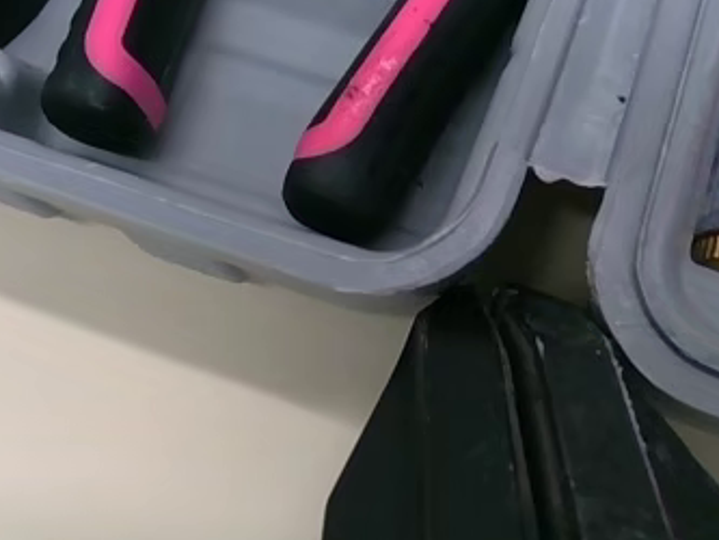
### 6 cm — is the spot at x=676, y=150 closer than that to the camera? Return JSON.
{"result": false}

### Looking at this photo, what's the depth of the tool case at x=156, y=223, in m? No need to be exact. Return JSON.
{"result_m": 0.08}

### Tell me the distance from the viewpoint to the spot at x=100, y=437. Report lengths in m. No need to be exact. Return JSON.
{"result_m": 0.10}

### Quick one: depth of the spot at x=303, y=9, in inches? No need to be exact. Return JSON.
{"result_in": 4}

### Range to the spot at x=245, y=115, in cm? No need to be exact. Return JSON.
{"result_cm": 10}

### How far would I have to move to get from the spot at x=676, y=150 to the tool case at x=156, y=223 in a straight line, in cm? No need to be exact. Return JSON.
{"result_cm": 5}

